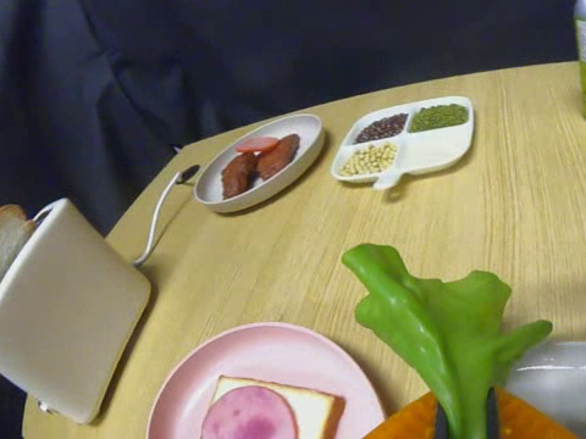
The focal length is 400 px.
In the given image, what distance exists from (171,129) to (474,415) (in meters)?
1.145

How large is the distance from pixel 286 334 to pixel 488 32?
59.9 centimetres

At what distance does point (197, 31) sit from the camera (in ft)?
2.792

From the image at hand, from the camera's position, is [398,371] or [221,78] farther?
[221,78]

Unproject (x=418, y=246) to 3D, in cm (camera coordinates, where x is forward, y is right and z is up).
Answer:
(30.5, 9.8, -2.5)

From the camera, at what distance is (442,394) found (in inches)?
4.75

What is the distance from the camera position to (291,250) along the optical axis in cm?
39.2

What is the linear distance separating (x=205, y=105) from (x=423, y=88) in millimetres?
681

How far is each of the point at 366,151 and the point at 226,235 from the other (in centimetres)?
19.9

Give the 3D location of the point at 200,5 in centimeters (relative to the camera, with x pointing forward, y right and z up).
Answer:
(78.1, -27.2, 53.2)

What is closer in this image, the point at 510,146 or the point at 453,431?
the point at 453,431

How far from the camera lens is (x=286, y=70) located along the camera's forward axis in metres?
0.820

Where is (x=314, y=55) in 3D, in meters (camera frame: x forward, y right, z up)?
(0.752, 0.015, 0.372)

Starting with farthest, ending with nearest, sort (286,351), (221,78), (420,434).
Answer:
(221,78) → (286,351) → (420,434)

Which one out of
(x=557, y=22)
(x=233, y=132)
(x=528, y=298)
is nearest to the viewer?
(x=528, y=298)

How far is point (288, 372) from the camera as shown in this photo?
263 millimetres

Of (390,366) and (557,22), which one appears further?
(557,22)

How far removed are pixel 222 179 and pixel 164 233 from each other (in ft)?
0.435

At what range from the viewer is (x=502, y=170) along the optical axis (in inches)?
12.79

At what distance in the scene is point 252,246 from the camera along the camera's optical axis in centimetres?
43.4

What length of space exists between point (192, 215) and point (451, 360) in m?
0.502

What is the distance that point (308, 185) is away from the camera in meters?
0.472

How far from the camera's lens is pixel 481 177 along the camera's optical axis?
331 mm
